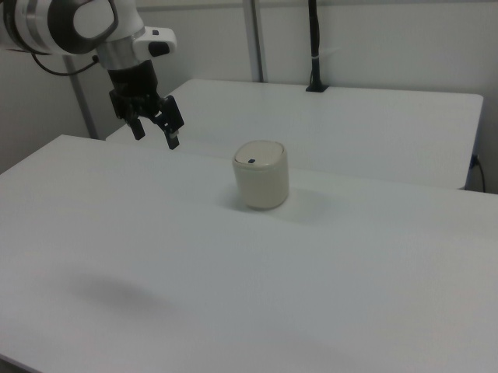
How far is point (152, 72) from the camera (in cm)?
80.2
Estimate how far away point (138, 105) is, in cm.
82.6
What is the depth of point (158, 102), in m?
0.811
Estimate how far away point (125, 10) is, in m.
0.719
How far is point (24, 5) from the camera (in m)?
0.648
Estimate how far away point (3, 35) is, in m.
0.684
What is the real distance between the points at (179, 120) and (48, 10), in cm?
27.5
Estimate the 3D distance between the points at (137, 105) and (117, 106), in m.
0.059
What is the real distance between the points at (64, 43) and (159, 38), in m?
0.160
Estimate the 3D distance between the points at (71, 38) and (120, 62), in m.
0.114
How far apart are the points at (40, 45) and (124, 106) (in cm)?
24.4
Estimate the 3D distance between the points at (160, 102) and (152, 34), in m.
0.109
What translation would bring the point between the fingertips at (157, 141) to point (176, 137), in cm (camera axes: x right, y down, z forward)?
4.2, -0.4, -4.3
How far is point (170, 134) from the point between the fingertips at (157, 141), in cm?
6.3
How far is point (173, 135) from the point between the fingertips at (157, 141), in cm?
6.3
